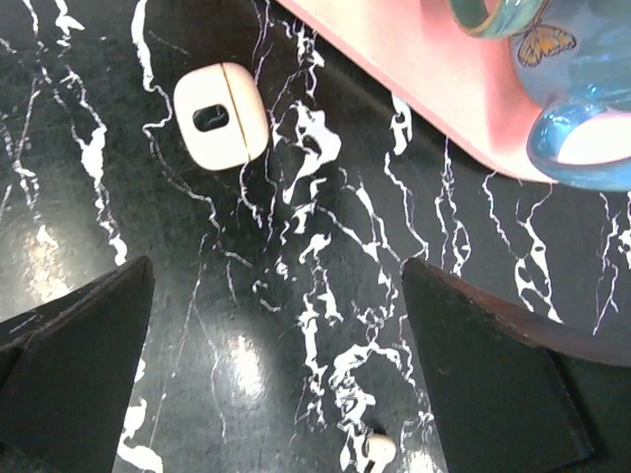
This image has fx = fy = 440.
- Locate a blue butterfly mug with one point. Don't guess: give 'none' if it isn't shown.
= (589, 58)
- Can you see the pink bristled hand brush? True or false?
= False.
